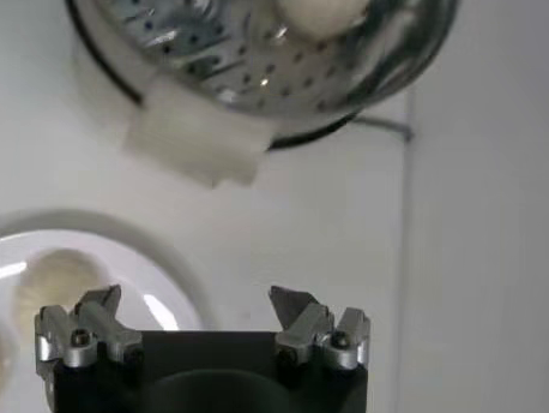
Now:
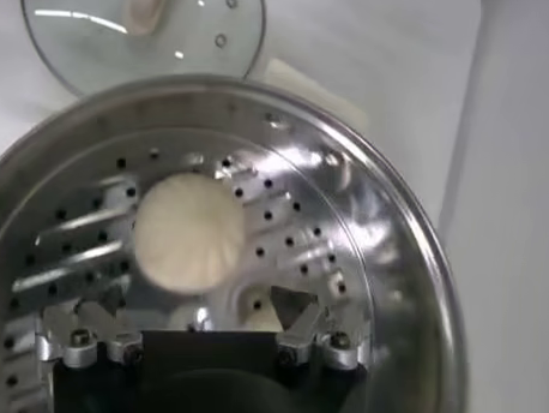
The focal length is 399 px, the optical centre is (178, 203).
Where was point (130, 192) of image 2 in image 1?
out of view
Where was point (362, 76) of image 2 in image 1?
out of view
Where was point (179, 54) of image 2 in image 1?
out of view
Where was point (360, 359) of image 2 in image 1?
on the gripper
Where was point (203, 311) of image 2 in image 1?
out of view
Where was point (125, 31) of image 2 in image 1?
out of view
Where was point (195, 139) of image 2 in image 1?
out of view
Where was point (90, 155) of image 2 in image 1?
out of view
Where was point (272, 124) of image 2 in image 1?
out of view
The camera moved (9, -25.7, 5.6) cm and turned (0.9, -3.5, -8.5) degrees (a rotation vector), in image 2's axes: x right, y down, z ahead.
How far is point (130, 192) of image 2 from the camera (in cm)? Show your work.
Same point in image 1: out of view, so can't triangulate
Depth ≈ 27.6 cm
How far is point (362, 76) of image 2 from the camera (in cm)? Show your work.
Same point in image 1: out of view, so can't triangulate
Depth ≈ 50.9 cm
